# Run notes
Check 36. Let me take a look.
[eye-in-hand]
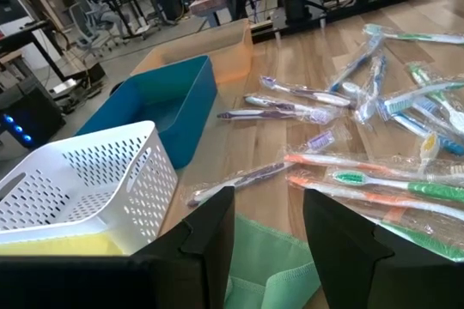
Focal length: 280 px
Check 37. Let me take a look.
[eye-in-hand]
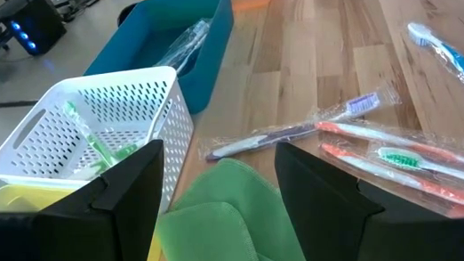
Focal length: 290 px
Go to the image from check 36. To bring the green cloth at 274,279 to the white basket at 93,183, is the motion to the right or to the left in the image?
left
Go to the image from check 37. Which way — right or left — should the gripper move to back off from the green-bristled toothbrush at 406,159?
left
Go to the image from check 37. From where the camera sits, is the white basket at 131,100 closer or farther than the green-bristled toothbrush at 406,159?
farther
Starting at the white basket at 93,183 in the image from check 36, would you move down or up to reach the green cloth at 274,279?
down
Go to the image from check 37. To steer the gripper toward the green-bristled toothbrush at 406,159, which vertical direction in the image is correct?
down
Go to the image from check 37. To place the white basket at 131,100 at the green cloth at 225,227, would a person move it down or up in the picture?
down
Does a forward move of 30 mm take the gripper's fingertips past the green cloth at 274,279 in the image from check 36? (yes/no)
no
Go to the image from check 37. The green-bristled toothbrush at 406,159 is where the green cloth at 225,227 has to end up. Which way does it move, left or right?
right
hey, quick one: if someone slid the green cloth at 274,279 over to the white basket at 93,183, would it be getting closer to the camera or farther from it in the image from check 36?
farther
